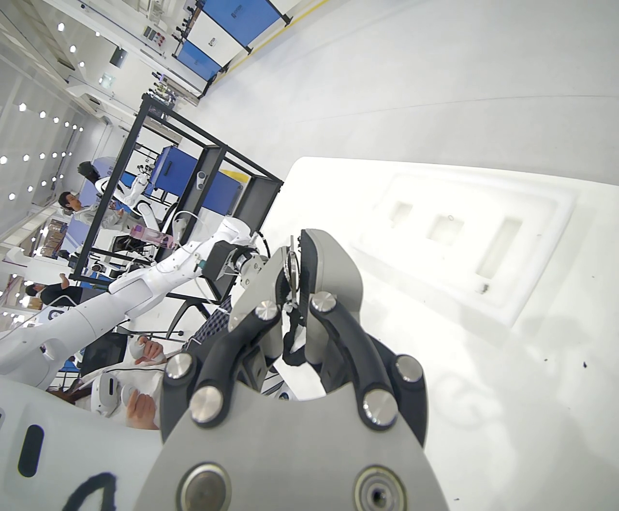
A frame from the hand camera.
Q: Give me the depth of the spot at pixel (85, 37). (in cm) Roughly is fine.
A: 413 centimetres.
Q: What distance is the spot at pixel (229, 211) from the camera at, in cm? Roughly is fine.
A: 248 centimetres.
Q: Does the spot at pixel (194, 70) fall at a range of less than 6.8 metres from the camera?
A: Yes.
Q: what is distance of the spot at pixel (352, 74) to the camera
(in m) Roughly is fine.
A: 1.79 metres.
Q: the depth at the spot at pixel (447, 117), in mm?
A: 1133 millimetres.
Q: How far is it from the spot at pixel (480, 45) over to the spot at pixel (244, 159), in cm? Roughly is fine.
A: 138 centimetres.
